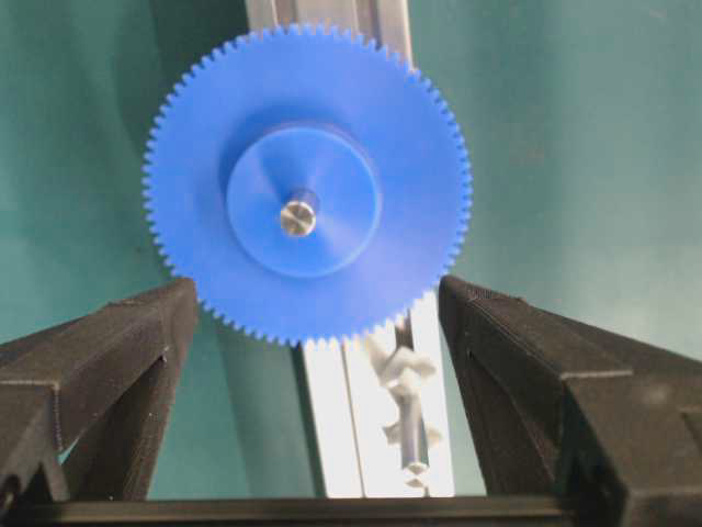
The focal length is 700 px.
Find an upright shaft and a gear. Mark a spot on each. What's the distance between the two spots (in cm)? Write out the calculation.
Upright shaft: pixel (297, 212), depth ≈ 22.8 cm
Gear: pixel (307, 121), depth ≈ 24.0 cm
Difference across the image ≈ 3.2 cm
Depth difference = 24.0 - 22.8 = 1.2 cm
Total distance = √(difference across the image² + depth difference²) = √(3.2² + 1.2²) = 3.4 cm
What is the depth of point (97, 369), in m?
0.11
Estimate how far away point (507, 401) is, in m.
0.14
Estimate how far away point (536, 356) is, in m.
0.11
